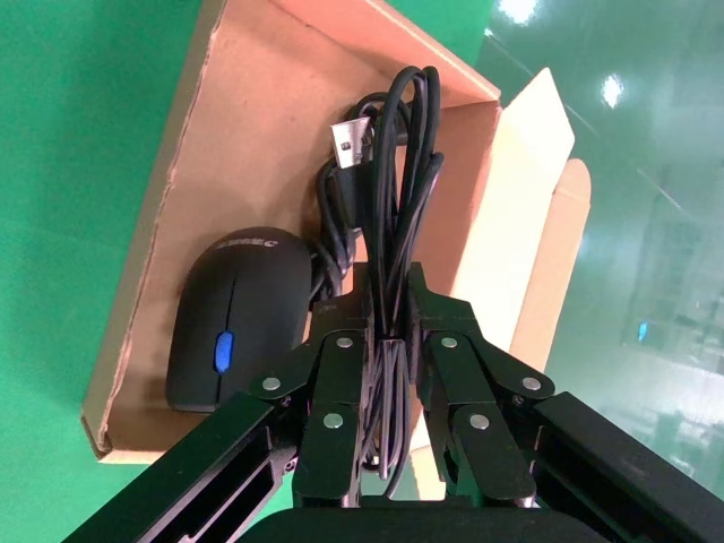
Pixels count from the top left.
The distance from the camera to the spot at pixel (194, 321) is 23.5 cm.
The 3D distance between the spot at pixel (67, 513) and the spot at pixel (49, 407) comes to 5.6 cm.
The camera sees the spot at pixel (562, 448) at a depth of 9.0 cm.
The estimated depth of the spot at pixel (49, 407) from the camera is 22.5 cm.
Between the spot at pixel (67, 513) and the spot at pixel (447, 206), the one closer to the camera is the spot at pixel (67, 513).
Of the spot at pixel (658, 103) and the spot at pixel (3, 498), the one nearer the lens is the spot at pixel (3, 498).
